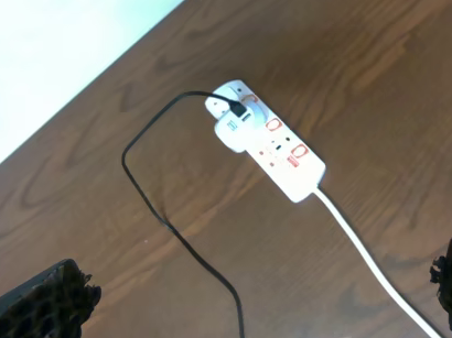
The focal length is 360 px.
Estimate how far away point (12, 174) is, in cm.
63.5
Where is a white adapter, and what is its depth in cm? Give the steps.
Location: (256, 133)
Opposite edges: (250, 155), (283, 121)
Span in pixels = √((283 - 250)² + (155 - 121)²) = 47 px
Real span ≈ 6.7 cm
Distance from the camera = focal length · real span / span in pixels = 360 · 6.7 / 47 = 51.3 cm
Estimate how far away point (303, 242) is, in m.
0.468
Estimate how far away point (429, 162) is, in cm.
45.5
